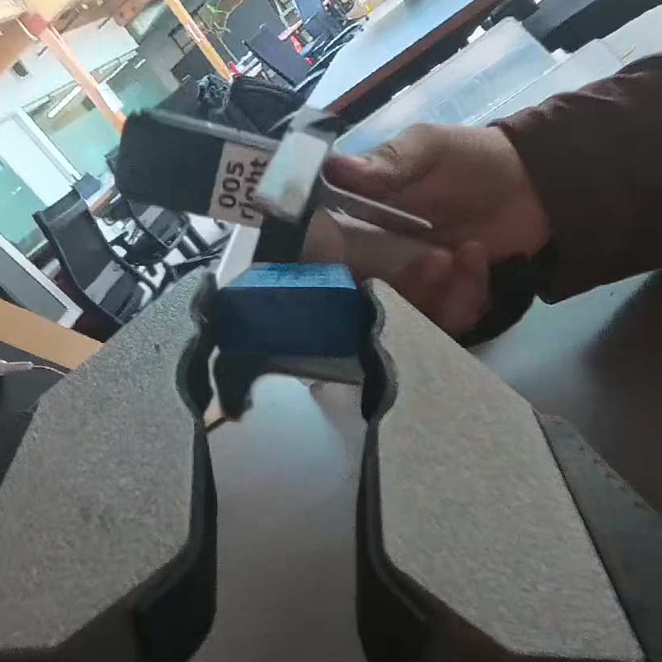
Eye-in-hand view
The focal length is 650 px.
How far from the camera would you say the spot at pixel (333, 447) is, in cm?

roughly 40.3 cm

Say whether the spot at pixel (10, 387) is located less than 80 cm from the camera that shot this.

yes

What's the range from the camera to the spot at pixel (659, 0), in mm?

roughly 1924 mm

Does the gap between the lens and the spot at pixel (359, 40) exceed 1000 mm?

yes

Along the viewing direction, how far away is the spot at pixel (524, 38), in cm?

roughly 54.9 cm

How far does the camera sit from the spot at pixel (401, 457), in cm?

roughly 8.7 cm

